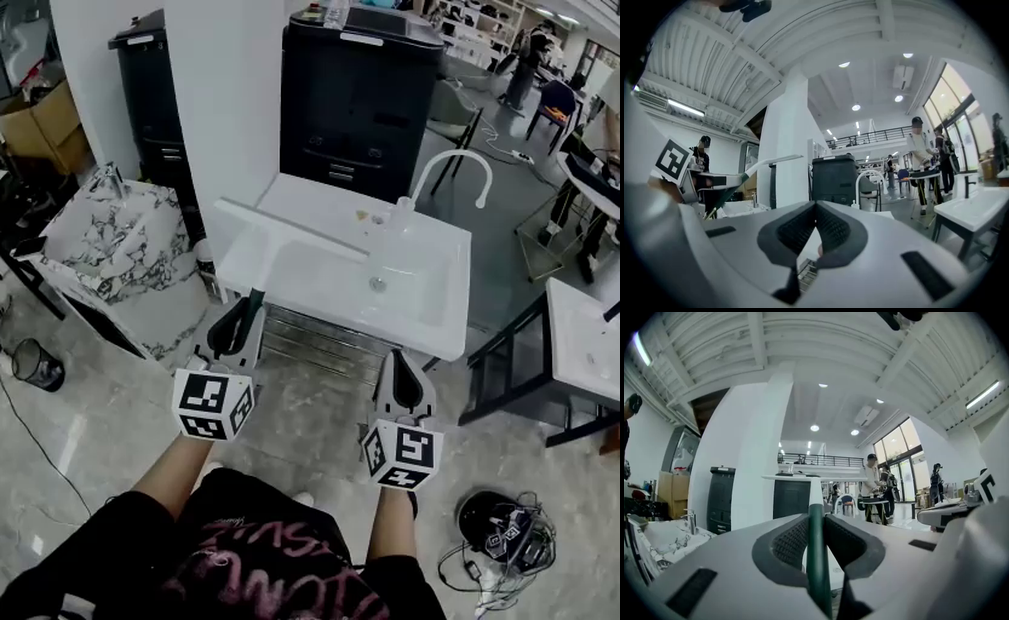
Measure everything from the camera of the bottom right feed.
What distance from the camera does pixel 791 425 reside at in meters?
6.049

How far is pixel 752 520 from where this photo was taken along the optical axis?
17.76 inches

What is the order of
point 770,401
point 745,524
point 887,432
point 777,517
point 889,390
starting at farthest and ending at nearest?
point 887,432 > point 889,390 > point 777,517 > point 770,401 > point 745,524

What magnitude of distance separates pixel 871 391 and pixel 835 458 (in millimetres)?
5729

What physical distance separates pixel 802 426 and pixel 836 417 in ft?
7.416

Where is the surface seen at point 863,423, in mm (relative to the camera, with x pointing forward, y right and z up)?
(5505, 2954, 2698)

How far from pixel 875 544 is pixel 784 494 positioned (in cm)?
94.7

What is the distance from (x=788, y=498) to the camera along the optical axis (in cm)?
89.1

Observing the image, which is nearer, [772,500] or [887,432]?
[772,500]

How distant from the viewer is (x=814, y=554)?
0.238 ft

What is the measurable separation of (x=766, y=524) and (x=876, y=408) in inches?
252.49

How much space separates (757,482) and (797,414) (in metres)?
5.927

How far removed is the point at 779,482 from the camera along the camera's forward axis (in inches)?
36.33

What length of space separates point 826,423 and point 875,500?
5.774 metres

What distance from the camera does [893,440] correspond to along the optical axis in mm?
5112

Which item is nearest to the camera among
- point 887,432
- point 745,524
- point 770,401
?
point 745,524

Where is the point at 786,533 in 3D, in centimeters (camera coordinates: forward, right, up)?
(6.3, -2.3, -5.1)

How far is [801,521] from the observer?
8.5 centimetres

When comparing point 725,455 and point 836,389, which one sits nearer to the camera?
point 725,455

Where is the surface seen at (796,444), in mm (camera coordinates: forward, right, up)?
(6668, -1446, 1524)

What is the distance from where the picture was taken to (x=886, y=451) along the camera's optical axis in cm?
574.4

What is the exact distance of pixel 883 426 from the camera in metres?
4.948

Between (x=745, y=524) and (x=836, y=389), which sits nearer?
(x=745, y=524)
